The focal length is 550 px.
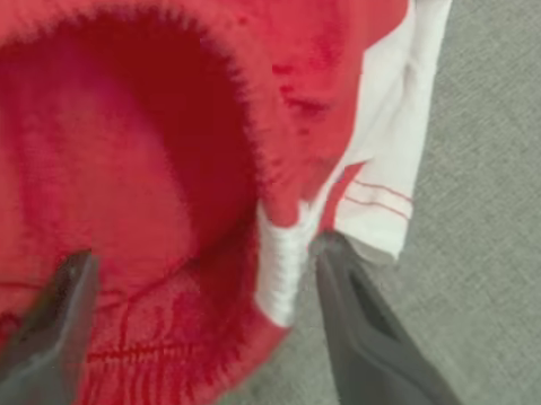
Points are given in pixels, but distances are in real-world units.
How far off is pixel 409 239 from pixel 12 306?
0.099 m

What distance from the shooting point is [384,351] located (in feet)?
0.268

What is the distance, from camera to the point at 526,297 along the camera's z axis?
0.158m

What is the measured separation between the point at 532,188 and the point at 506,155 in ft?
0.042

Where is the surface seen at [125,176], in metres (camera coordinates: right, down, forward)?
(-0.030, -0.005, 0.113)

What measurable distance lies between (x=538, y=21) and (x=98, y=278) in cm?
19.6

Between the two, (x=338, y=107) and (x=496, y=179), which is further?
(x=496, y=179)

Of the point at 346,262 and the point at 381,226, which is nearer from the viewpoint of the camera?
the point at 346,262

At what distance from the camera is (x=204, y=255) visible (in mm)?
119

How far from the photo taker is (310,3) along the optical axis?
0.123 metres

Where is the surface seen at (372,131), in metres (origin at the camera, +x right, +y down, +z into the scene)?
(0.026, -0.018, 0.146)

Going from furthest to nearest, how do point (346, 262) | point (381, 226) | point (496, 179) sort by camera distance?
point (496, 179) → point (381, 226) → point (346, 262)

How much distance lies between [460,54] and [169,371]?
0.146m

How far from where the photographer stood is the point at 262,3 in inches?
4.66

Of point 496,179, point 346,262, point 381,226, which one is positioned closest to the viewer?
point 346,262

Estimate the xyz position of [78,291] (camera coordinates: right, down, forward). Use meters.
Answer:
(-0.033, 0.015, 0.091)

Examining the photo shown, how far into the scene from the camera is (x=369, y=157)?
145 mm

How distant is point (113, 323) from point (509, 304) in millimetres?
106

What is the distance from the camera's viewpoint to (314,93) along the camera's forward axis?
0.117 m

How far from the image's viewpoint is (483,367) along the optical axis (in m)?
0.141

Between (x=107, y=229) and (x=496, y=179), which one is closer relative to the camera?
(x=107, y=229)

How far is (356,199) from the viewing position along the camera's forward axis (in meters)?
0.138

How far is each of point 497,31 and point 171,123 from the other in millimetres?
146
